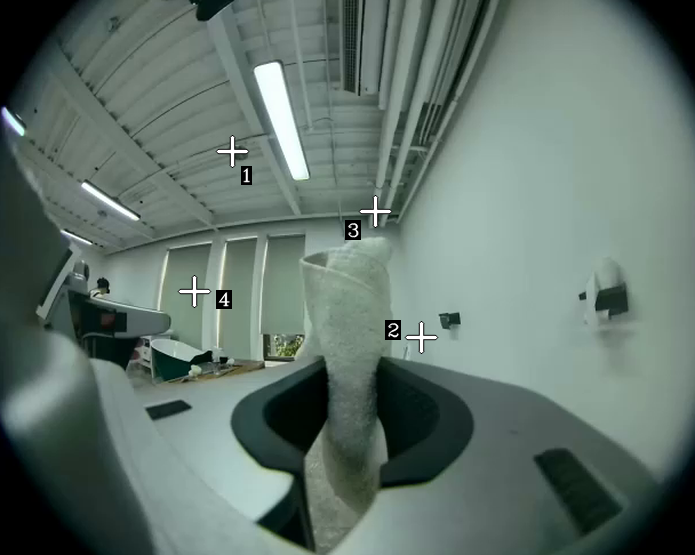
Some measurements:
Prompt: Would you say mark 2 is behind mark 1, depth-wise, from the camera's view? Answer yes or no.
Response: yes

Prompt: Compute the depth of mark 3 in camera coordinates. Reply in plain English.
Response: That's 2.31 meters.

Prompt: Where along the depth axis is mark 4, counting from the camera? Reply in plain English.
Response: I'd say 2.60 meters.

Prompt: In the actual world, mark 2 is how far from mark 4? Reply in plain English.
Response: I'd say 3.83 meters.

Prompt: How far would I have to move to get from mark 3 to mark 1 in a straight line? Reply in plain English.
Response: My estimate is 1.86 meters.

